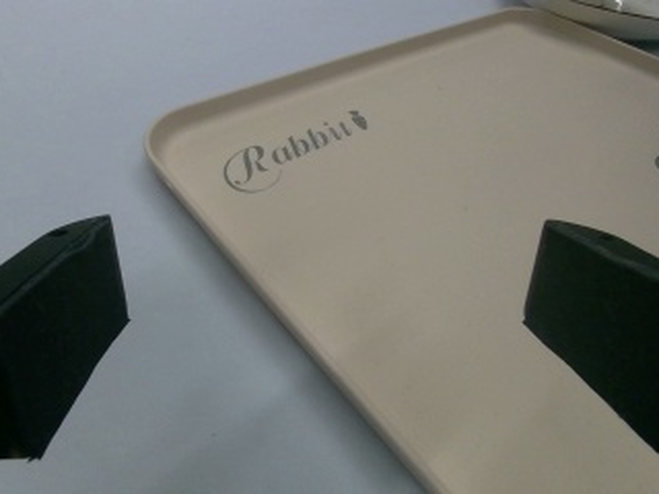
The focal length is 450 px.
Q: From this vantage point, how far off is the point at (9, 64)? Give it in inches. Round it. Return JSON.
A: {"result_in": 10}
Q: The point at (178, 153) vs the point at (493, 338): is the first one farther from the camera? Return JSON.
A: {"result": true}
Q: Measured from the camera, is the point at (262, 305) farther than the point at (445, 40)? Return JSON.
A: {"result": false}
Q: Estimate the distance that separates the point at (287, 270) and the point at (231, 295). Give it in inches. Round it. Return JSON.
A: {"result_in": 1}
Q: Does the point at (231, 295) lie beyond 4 inches of the camera? Return JSON.
A: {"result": true}
Q: does the point at (287, 270) sit further than 10 inches away from the lens
Return JSON.
A: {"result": false}
